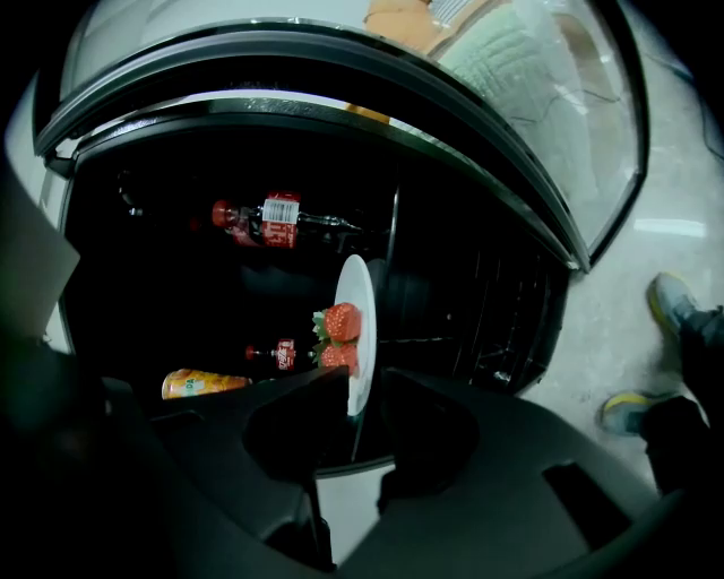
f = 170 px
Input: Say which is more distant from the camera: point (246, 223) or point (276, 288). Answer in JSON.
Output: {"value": "point (276, 288)"}
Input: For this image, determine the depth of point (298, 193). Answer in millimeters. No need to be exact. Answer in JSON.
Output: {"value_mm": 142}
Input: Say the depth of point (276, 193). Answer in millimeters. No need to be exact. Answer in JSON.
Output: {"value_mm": 136}
